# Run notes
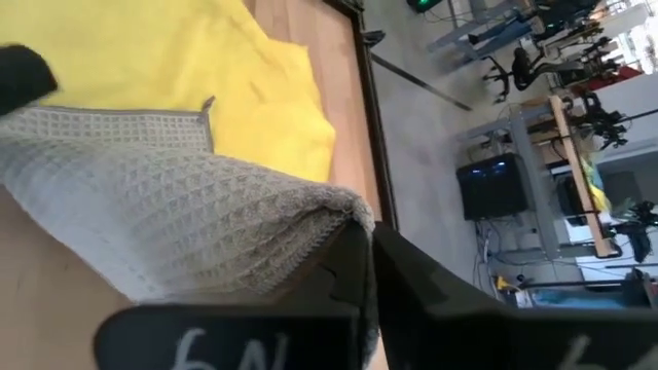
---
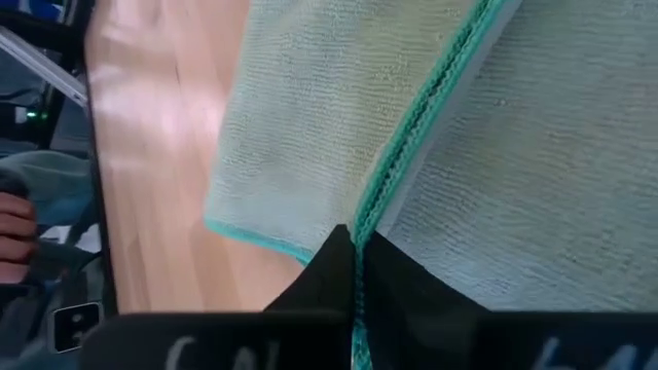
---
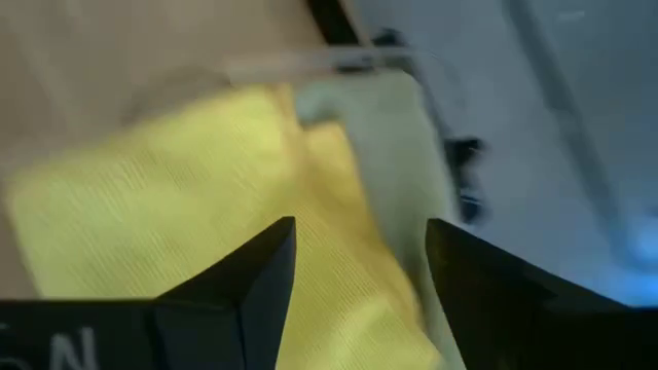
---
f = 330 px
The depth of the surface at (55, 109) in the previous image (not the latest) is two feet.
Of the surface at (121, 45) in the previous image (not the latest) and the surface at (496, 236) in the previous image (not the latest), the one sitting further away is the surface at (121, 45) in the previous image (not the latest).
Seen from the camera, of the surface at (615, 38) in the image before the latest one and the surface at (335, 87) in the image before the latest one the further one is the surface at (335, 87) in the image before the latest one.
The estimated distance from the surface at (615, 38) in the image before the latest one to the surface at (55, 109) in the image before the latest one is three feet.
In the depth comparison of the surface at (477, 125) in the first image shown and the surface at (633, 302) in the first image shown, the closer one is the surface at (633, 302) in the first image shown.
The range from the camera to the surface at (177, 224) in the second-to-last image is one foot.
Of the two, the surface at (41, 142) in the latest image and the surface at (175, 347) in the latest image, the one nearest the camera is the surface at (175, 347) in the latest image.
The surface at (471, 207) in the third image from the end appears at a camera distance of nine feet.
